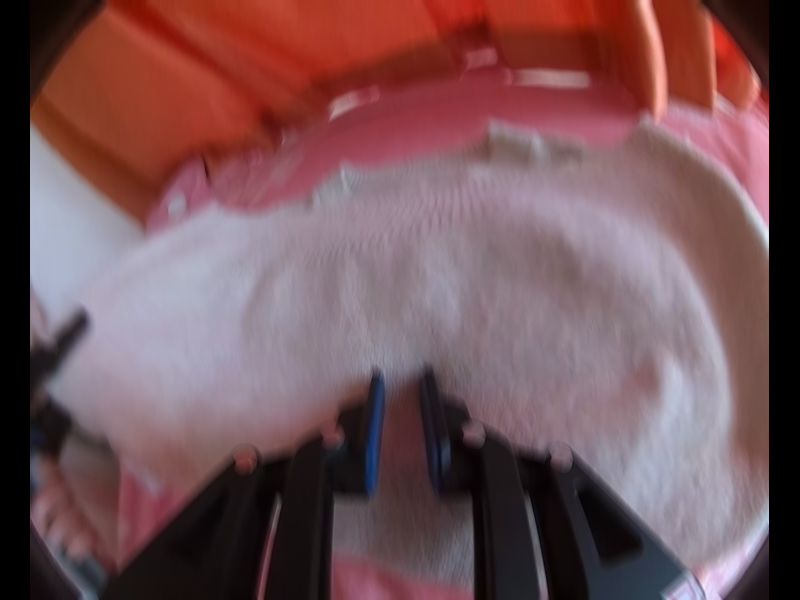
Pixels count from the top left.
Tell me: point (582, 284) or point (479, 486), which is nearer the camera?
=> Point (479, 486).
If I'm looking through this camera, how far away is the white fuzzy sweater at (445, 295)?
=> 13.0 cm.
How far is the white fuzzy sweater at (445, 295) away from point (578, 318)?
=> 6.1 cm.
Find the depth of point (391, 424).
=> 10.9 cm.
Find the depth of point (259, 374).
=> 14.2 cm.
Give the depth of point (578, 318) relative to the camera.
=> 10.5 cm.
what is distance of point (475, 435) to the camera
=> 7.6 cm.
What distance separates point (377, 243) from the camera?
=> 16.4 cm.
